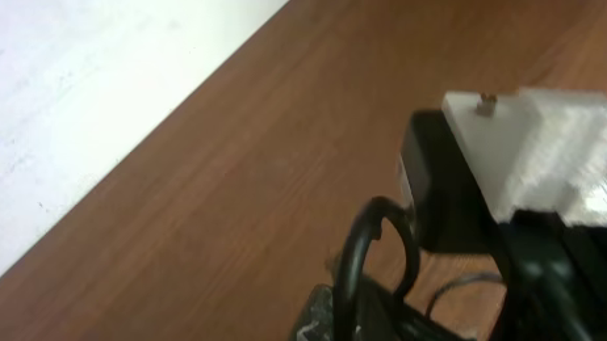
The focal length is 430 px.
camera to the point at (434, 99) distance pls
[cm] Tell me briefly. Depth: 52.8 centimetres.
Say whether the point at (275, 108) sits closer to the lens than the point at (514, 198) does. no
Judging by depth only, is the point at (138, 339) nearer to the viewer than the point at (346, 129)? yes
